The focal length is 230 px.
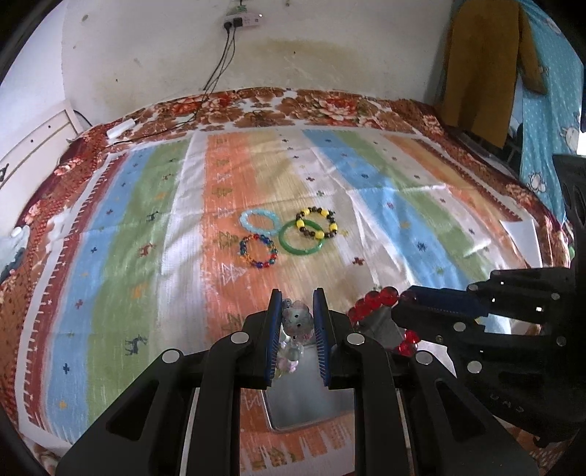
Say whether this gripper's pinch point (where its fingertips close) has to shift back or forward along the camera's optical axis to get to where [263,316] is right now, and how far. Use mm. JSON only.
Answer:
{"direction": "back", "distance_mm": 35}

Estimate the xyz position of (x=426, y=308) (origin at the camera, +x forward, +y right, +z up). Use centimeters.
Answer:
(11.0, 7.4, -3.8)

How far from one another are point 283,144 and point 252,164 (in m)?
0.147

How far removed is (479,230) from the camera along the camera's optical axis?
0.420 metres

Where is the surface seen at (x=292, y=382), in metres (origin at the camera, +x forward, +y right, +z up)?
(0.204, -0.005, -0.148)

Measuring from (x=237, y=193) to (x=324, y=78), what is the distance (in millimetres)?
884

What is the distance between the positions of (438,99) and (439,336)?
153.4 centimetres

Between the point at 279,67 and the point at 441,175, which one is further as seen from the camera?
the point at 279,67

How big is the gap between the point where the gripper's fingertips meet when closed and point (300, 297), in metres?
0.158

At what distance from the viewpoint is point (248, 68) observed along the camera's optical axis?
784mm

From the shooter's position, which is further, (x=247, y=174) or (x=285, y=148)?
(x=285, y=148)

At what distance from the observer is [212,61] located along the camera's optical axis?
708 mm

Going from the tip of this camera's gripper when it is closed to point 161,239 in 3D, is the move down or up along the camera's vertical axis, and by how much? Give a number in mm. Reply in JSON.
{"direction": "up", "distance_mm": 39}

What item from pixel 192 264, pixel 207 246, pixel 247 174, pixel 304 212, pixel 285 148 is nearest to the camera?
pixel 192 264

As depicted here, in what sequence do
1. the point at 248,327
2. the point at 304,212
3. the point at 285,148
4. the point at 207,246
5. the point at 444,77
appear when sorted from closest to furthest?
the point at 248,327, the point at 207,246, the point at 304,212, the point at 285,148, the point at 444,77

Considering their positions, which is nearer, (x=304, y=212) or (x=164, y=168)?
(x=304, y=212)

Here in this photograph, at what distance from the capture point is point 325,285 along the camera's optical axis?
0.994 ft

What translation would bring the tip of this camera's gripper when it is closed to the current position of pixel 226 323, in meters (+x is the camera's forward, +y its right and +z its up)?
(0.119, -0.084, -0.063)

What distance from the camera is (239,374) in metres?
0.064

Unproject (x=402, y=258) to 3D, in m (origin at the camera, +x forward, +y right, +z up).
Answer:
(0.345, 0.175, -0.027)

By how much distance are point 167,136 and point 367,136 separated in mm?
733

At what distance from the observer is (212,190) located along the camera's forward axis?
1.429 feet

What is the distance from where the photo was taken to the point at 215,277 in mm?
293

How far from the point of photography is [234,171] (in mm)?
489

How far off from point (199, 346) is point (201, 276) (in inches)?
4.00

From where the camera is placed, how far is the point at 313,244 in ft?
1.163

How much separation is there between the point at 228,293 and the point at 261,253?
3.30 inches
